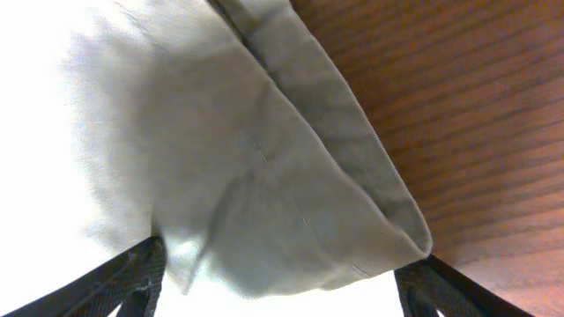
gripper-frame vertical shift to the cloth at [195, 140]:
Up by 3.4 cm
side offset from the jaws to the cloth:
Left by 3.0 cm
the cloth offset from the fingertips along pointing direction:
2.4 cm
